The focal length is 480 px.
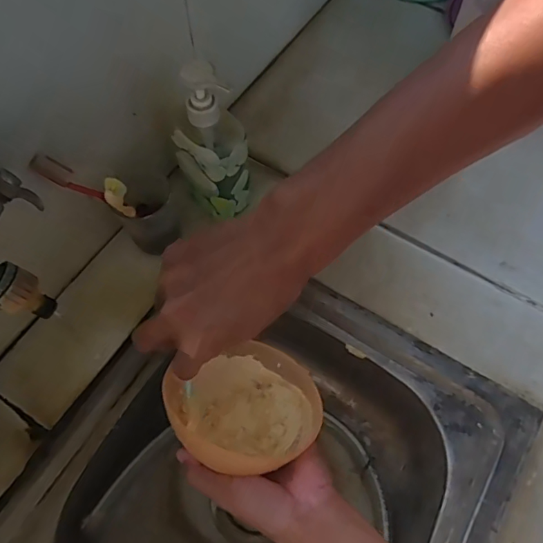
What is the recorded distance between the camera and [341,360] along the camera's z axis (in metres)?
0.546

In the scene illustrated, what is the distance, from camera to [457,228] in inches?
22.60

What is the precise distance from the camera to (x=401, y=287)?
0.548 meters

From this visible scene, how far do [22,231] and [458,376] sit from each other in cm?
49.6

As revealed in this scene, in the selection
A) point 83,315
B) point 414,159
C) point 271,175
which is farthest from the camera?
point 271,175

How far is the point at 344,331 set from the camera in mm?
534

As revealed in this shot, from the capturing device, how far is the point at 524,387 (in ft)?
1.629

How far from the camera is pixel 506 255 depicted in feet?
1.845

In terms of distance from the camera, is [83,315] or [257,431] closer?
[257,431]

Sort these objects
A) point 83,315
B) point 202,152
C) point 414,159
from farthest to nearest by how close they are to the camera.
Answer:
point 83,315 → point 202,152 → point 414,159

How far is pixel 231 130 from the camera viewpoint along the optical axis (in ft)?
1.633

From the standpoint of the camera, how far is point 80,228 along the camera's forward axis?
1.836ft

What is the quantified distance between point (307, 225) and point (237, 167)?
24.9 cm

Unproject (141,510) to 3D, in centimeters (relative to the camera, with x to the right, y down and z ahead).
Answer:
(-14.8, 27.3, 54.8)

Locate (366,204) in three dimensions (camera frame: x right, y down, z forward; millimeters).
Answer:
(54, -38, 275)

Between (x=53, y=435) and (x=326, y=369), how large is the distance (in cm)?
30.3

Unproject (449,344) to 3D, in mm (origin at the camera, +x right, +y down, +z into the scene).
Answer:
(192, 79, 516)

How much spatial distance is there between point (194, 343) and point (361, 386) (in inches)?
12.82

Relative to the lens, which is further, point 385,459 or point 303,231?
point 385,459

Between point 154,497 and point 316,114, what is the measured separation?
52.4 cm

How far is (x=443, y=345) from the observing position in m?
0.517

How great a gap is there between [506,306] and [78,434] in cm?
47.7

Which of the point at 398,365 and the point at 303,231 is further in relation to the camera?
the point at 398,365
